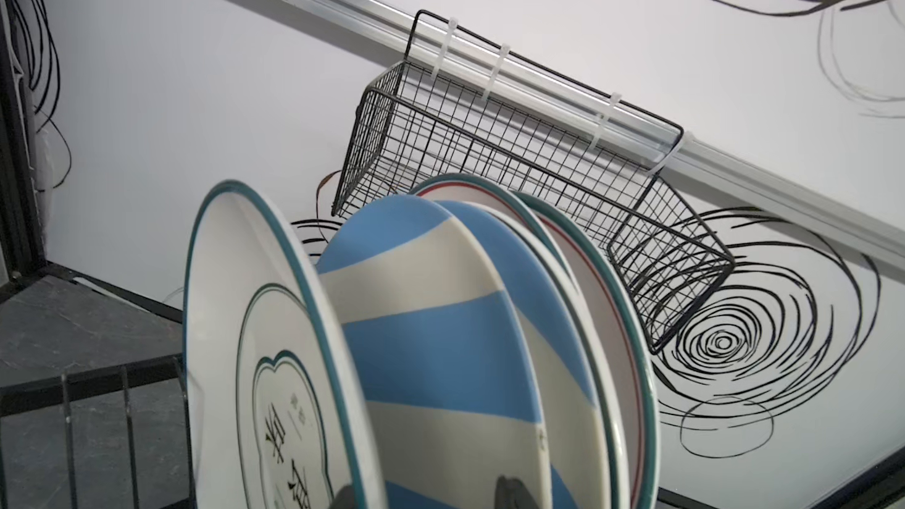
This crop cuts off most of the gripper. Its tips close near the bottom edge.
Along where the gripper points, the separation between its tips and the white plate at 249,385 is 2.6 inches.
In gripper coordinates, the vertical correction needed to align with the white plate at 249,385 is 1.1 inches down.
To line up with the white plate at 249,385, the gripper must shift left.
